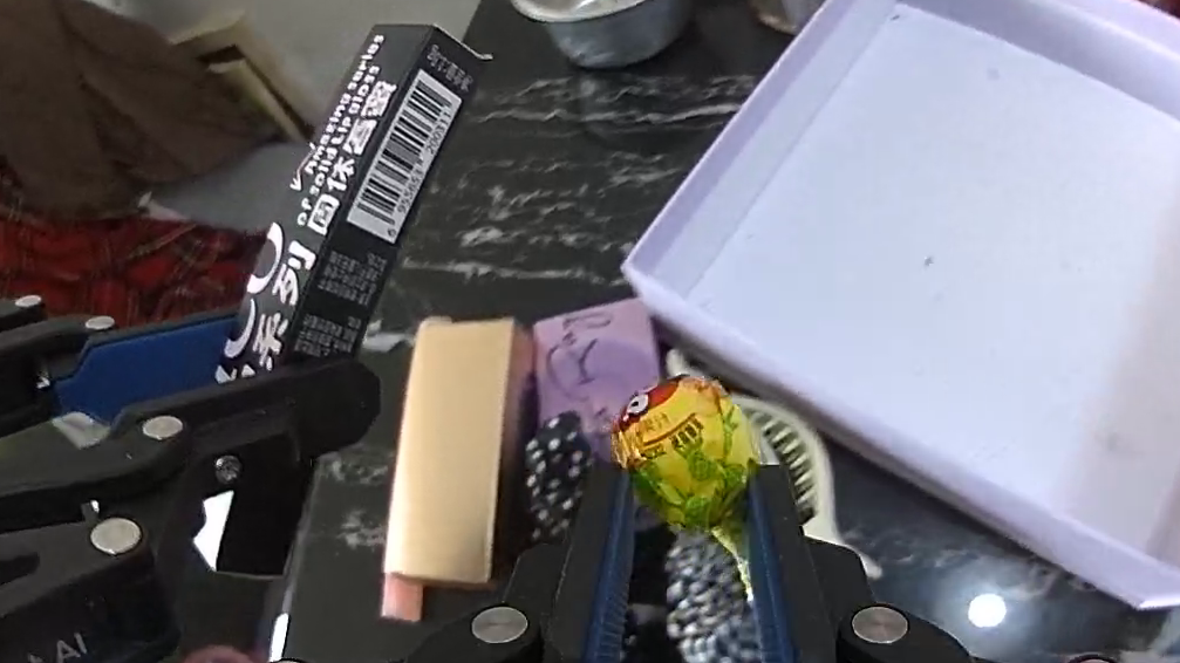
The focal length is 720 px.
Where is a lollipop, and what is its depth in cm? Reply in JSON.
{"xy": [688, 463], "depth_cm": 11.7}
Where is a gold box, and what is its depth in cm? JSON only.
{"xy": [454, 445], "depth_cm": 25.3}
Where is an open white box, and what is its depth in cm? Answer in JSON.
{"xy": [940, 258], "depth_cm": 28.3}
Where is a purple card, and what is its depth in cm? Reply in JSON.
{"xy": [594, 346], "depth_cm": 28.3}
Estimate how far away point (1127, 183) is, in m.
0.279
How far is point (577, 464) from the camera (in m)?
0.241
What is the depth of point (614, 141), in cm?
35.0
